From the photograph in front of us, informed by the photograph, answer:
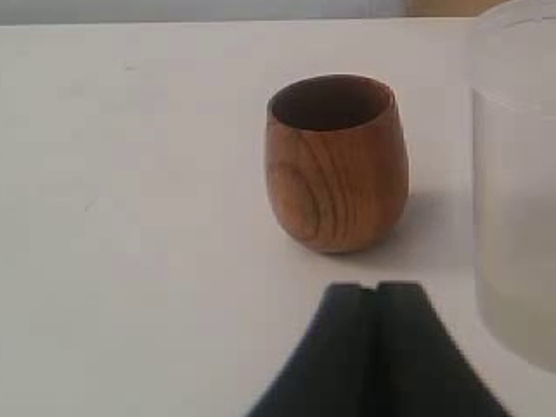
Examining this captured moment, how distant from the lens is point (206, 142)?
0.557 meters

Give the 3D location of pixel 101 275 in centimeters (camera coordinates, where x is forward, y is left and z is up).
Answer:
(45.9, 9.0, -3.4)

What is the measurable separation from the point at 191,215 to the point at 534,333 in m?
0.207

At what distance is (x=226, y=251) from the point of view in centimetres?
46.2

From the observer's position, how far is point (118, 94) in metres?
0.622

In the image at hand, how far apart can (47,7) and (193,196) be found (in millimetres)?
350

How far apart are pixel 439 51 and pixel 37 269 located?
1.087ft

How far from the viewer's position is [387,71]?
614 millimetres

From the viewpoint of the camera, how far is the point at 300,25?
0.706m

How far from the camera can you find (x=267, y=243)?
0.464 m

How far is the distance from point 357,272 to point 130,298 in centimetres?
11.4

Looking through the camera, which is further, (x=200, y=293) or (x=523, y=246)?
(x=200, y=293)

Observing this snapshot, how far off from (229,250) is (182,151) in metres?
0.110

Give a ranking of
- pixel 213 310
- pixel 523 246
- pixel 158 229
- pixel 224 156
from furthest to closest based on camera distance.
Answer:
pixel 224 156 → pixel 158 229 → pixel 213 310 → pixel 523 246

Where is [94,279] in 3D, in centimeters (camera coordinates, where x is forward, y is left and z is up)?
(45.7, 9.3, -3.5)

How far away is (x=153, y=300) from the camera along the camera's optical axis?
440 mm

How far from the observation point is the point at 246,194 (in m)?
0.503

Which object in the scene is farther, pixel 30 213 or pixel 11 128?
pixel 11 128

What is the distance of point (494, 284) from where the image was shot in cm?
37.6

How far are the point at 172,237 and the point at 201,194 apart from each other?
1.62 inches

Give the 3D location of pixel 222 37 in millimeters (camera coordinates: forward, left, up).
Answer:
(693, 46, 140)

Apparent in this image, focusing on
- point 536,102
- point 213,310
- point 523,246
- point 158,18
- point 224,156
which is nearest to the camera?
point 536,102

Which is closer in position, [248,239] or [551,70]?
[551,70]
